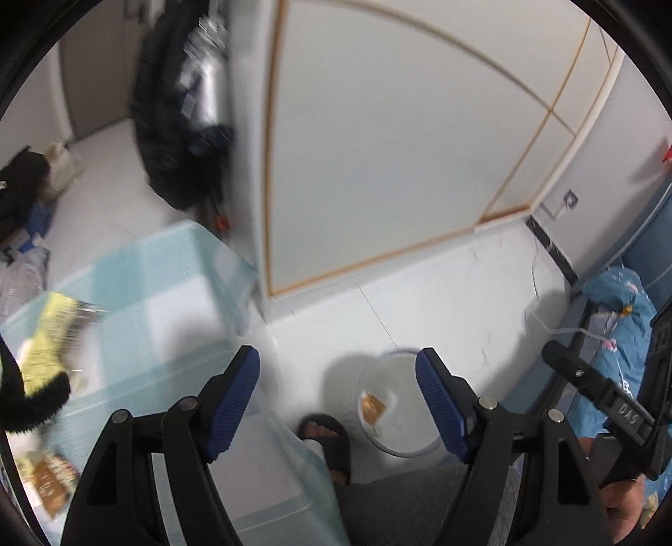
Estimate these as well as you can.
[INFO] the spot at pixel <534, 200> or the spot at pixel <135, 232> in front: the spot at pixel <135, 232>
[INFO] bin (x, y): <398, 403>
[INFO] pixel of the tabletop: <138, 294>
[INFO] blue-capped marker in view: 0
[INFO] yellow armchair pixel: yellow armchair not found
